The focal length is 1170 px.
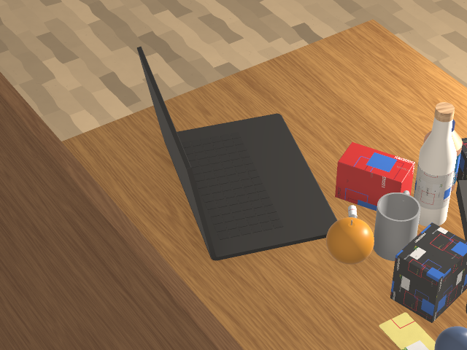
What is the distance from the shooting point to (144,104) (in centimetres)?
344.2

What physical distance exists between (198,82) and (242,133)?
1402mm

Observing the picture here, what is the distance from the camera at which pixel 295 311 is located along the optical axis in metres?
1.828

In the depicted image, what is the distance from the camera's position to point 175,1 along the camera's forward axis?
12.676ft

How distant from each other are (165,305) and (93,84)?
94.16 inches

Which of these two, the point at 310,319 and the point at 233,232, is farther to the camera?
the point at 233,232

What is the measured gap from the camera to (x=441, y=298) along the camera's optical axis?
1.792 meters

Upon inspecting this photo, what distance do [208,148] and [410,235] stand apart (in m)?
0.427

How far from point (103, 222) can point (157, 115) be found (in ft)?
2.696

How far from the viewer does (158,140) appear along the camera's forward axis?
214.8 cm

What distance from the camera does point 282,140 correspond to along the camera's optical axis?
212.9 cm

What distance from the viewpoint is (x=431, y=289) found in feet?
5.802

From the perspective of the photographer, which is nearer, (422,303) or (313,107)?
(422,303)

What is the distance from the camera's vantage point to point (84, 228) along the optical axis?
132.3 centimetres

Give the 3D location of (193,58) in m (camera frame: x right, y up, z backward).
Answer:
(-0.123, 0.361, -3.619)

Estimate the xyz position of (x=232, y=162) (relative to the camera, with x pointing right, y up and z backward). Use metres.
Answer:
(-0.002, 0.023, -2.081)

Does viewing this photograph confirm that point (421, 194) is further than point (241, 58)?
No
